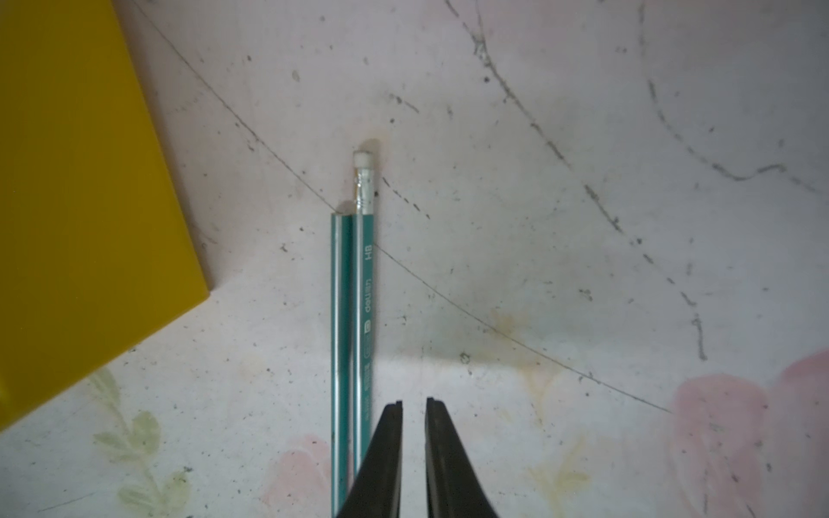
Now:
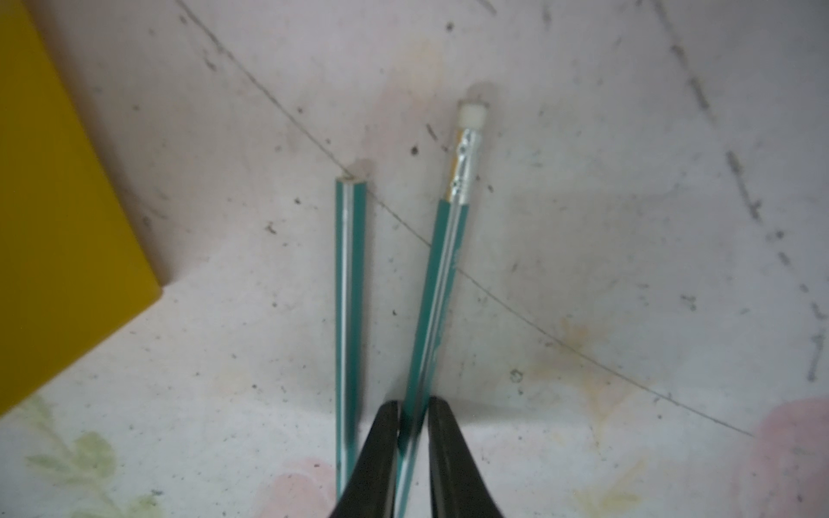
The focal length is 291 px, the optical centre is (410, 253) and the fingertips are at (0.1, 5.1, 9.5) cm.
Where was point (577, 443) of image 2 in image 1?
[523, 420]
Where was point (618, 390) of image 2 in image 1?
[547, 370]
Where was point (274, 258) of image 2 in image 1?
[285, 269]
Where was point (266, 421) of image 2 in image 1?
[276, 400]
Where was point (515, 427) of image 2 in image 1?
[470, 405]
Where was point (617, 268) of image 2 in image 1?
[525, 269]
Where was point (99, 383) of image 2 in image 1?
[157, 368]
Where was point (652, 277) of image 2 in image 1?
[553, 276]
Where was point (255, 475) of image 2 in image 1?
[266, 452]
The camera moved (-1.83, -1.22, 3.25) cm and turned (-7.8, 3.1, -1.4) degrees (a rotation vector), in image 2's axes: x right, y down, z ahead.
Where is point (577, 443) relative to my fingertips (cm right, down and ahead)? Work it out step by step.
In image 1: (523, 420)
Lens distortion: small
Without the rotation = (523, 420) rotated by (7.8, -3.1, 1.4) degrees = (495, 371)
Parallax in x = 495 − 577 = -82 px
Pixels from centre = 495 − 410 = 85 px
Depth = (focal length × move right − pixels from centre × move ahead) ÷ parallax = (291 × (-1.83) − 85 × 3.25) ÷ (-82) = (-532.53 − 276.25) ÷ (-82) = -808.78 ÷ (-82) = 9.9 cm
Right of the camera ≈ 5.7 cm
Down from the camera ≈ 6.1 cm
Offset = (right, down, depth) − fingertips = (5.7, 6.1, 9.9) − (0.1, 5.1, 9.5) = (5.6, 1.0, 0.4) cm
Is that point where the fingertips would close? no
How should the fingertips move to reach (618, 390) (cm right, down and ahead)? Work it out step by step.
In image 1: (547, 370)
Lens distortion: small
Without the rotation = (547, 370) rotated by (7.8, -3.1, 1.4) degrees = (521, 327)
Parallax in x = 521 − 618 = -97 px
Pixels from centre = 521 − 410 = 111 px
Depth = (focal length × move right − pixels from centre × move ahead) ÷ parallax = (291 × (-1.83) − 111 × 3.25) ÷ (-97) = (-532.53 − 360.75) ÷ (-97) = -893.28 ÷ (-97) = 9.2 cm
Right of the camera ≈ 6.6 cm
Down from the camera ≈ 4.1 cm
Offset = (right, down, depth) − fingertips = (6.6, 4.1, 9.2) − (0.1, 5.1, 9.5) = (6.5, -1.0, -0.3) cm
Is that point where the fingertips would close? no
